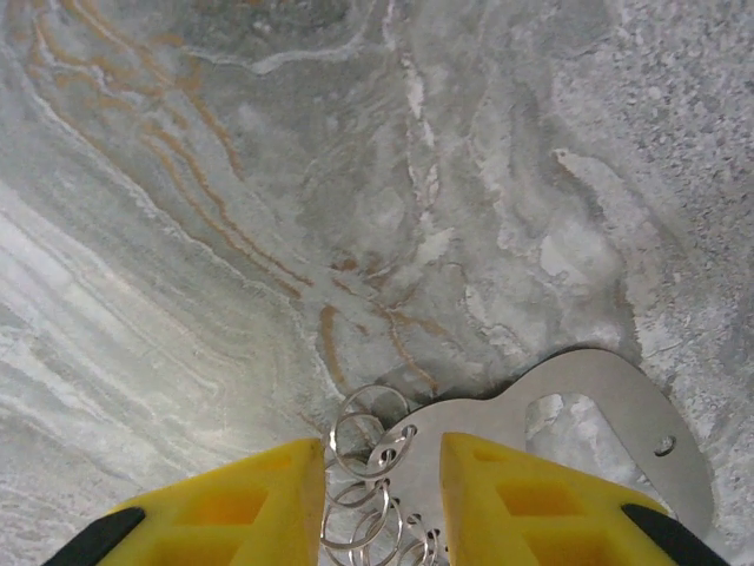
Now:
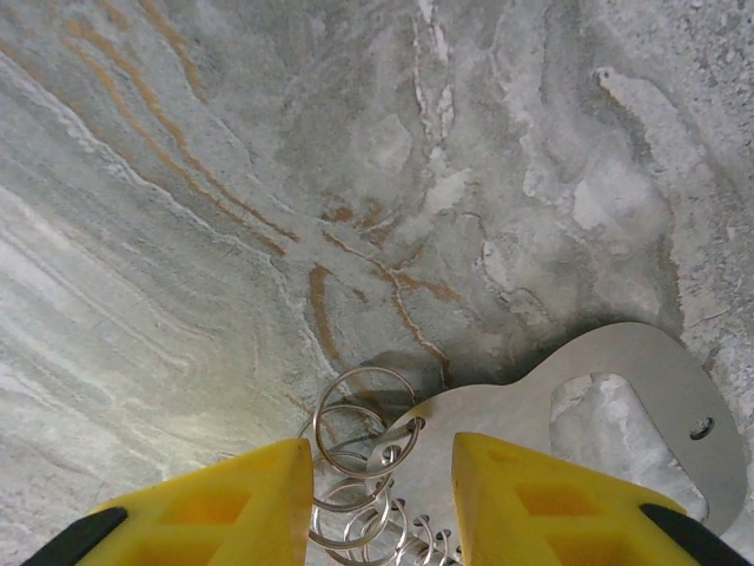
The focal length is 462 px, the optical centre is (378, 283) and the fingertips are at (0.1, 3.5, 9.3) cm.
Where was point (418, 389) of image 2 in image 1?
[411, 408]
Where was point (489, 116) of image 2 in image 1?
[468, 187]
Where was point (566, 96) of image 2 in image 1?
[530, 170]
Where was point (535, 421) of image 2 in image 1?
[512, 434]
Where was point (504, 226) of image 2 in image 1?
[483, 273]
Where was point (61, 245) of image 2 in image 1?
[123, 289]
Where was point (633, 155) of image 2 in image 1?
[588, 215]
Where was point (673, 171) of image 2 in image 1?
[623, 228]
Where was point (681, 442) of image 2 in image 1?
[647, 459]
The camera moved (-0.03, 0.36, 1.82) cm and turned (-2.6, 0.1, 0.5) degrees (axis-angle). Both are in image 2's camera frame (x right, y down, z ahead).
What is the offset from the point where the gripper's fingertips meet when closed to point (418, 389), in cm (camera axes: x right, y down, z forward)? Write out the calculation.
Same point in image 1: (411, 408)
Lens distortion: small
Corrected for the turn = (411, 408) rotated by (2.6, -0.1, -0.5) degrees = (411, 385)
Parallax in x = 411 - 418 = -7 px, too small to triangulate
Depth ≈ 10.2 cm
Right of the camera = (x - centre x) · depth / focal length = (418 - 378) · 10.2 / 462 = 0.9 cm
Down from the camera = (y - centre y) · depth / focal length = (389 - 283) · 10.2 / 462 = 2.3 cm
From the fingertips = (right, down, depth) - fingertips = (0.9, 2.3, 10.2) - (0.1, 3.5, 9.3) = (0.8, -1.2, 0.9) cm
Between the fingers? maybe
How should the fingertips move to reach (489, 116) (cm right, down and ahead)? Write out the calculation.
Same point in image 1: (468, 187)
Lens distortion: small
Corrected for the turn = (468, 187) rotated by (2.6, -0.1, -0.5) degrees = (467, 164)
Parallax in y = 164 - 116 = 48 px
Pixels from centre = 164 - 283 = -119 px
Depth = (focal length · move down - pixels from centre · move ahead) / parallax = (462 · 0.36 - (-119) · 1.82) / 48 = (166.32 - (-216.58)) / 48 = 382.9 / 48 = 8.0 cm
Right of the camera = (x - centre x) · depth / focal length = (489 - 378) · 8.0 / 462 = 1.9 cm
Down from the camera = (y - centre y) · depth / focal length = (116 - 283) · 8.0 / 462 = -2.9 cm
From the fingertips = (right, down, depth) - fingertips = (1.9, -2.9, 8.0) - (0.1, 3.5, 9.3) = (1.8, -6.4, -1.3) cm
Between the fingers? no
